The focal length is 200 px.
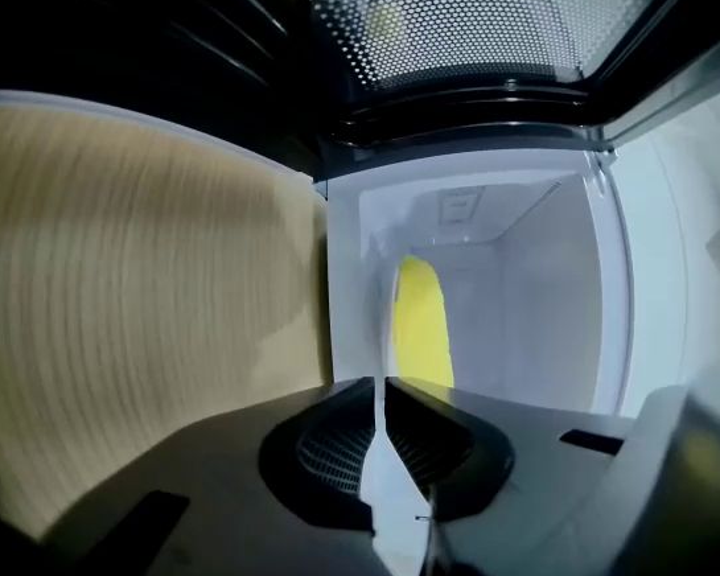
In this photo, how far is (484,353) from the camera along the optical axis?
12.34 inches

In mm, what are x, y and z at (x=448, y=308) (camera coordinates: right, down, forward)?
(162, 38, 345)

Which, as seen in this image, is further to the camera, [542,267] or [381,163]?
[542,267]

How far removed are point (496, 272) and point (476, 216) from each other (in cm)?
12.3

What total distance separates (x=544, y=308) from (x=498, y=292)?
13.7 cm

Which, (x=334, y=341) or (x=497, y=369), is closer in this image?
(x=334, y=341)

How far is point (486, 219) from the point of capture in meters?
0.241

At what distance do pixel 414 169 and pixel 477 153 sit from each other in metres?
0.045

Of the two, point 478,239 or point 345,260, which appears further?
point 478,239

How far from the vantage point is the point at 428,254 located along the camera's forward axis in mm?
351

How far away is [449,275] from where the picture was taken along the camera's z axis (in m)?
0.344

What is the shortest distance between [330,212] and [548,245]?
0.209 m

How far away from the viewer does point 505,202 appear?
0.577 feet

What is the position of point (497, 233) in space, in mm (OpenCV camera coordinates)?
(214, -85, 265)

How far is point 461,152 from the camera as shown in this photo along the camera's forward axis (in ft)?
0.344

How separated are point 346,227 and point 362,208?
20 millimetres

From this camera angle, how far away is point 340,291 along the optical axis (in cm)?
15.3

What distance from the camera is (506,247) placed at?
0.257 meters

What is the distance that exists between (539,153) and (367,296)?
6.22 inches

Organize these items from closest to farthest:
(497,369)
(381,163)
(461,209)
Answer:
(381,163) < (461,209) < (497,369)

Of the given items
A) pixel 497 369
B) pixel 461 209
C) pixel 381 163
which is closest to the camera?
pixel 381 163

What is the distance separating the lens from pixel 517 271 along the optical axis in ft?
0.764

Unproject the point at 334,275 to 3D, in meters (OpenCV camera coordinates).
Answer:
(-0.019, -0.010, 0.154)
